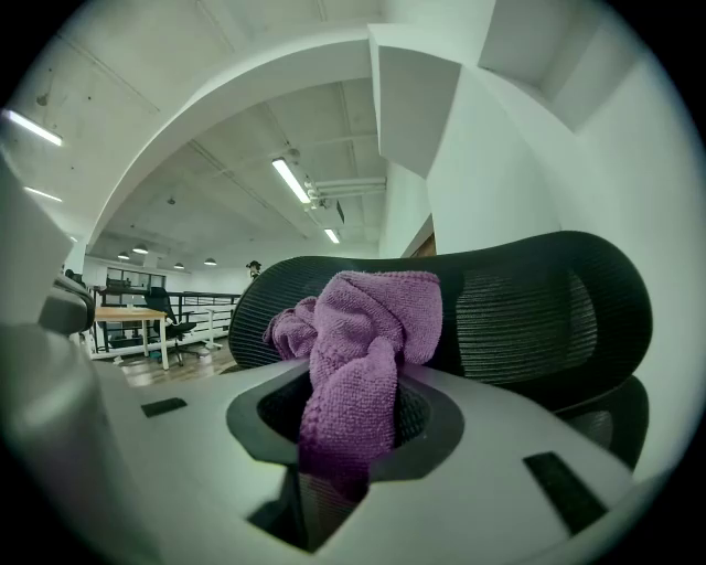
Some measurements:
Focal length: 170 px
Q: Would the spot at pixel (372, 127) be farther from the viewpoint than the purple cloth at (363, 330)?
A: yep
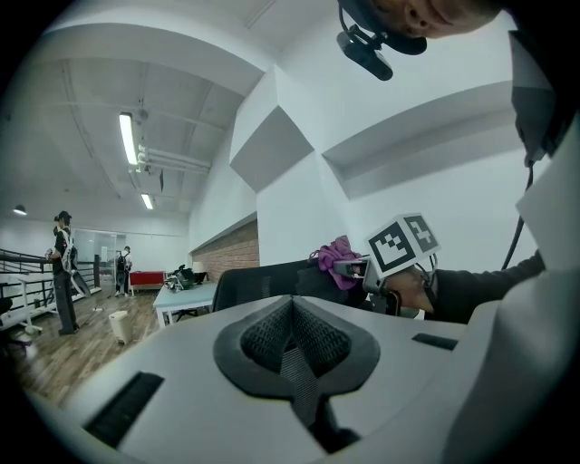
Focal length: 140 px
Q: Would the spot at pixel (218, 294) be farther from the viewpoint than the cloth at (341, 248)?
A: nope
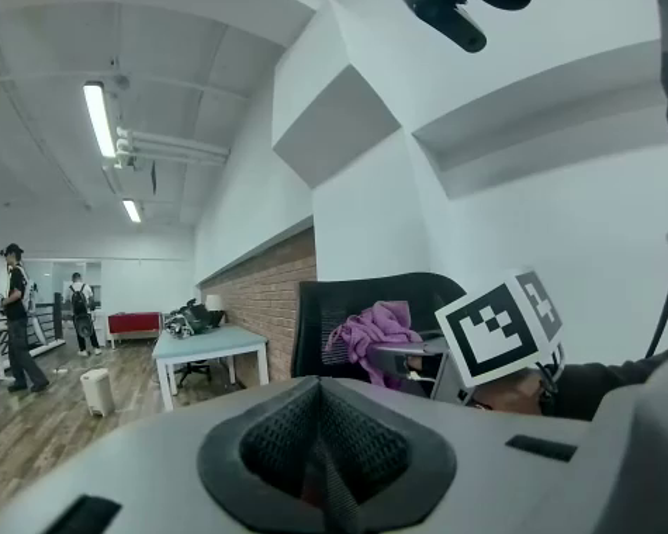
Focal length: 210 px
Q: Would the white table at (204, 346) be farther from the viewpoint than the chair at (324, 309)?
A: yep
